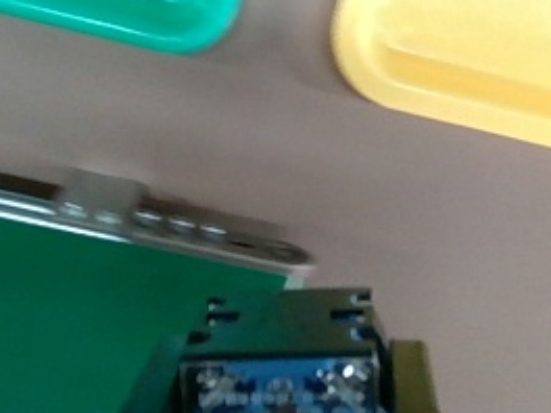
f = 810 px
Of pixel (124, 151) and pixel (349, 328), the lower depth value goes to pixel (349, 328).
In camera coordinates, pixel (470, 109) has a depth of 0.38 metres.
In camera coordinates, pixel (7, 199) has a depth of 0.37 metres.
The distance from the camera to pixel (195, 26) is 0.37 metres.
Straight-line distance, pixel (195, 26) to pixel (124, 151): 0.08 metres.
